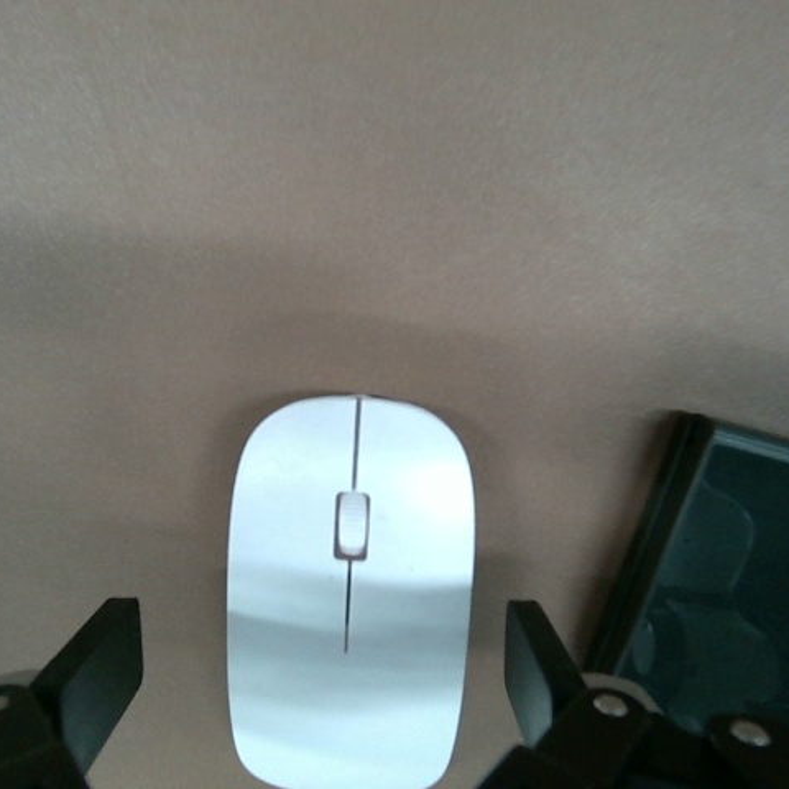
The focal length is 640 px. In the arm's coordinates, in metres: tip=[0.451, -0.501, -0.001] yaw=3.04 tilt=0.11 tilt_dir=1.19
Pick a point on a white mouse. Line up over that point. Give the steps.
White mouse: pixel (350, 584)
Going straight down, the gripper lands at: (323, 642)
Error right in the image ≈ 0.009 m
Error up in the image ≈ 0.028 m
Image right, in the arm's axes = (cos(yaw), sin(yaw)) = (cos(3.04), sin(3.04)) = (-0.995, 0.101)
Image up, in the arm's axes = (-sin(yaw), cos(yaw)) = (-0.101, -0.995)
Move = error right × image right + error up × image up = 0.009 × (-0.995, 0.101) + 0.028 × (-0.101, -0.995) = (-0.012, -0.027) m
Goal = tip + move = (0.451, -0.501) + (-0.012, -0.027) = (0.439, -0.528) m
Distance to move = √((-0.012)² + (-0.027)²) = 0.030 m
Lined up before moving (within 0.02 m)? 0.030 ≥ 0.02, so no
